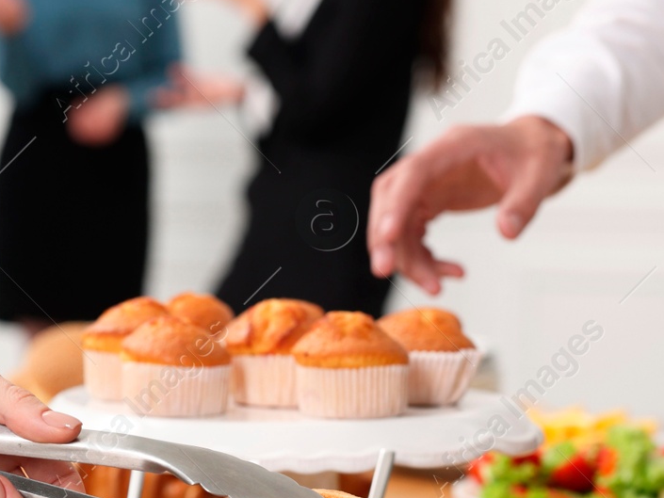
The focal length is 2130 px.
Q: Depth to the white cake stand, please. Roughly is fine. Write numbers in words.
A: one hundred eighteen centimetres
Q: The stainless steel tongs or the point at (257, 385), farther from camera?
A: the point at (257, 385)
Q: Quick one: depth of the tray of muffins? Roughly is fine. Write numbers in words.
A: one hundred thirty-one centimetres
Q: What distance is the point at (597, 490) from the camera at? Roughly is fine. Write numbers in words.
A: one hundred sixty centimetres
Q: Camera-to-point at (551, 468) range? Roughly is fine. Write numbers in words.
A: one hundred sixty-one centimetres
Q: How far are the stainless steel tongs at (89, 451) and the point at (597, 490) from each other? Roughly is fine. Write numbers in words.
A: sixty-nine centimetres
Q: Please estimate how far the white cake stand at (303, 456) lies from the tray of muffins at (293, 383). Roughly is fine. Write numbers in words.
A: fourteen centimetres
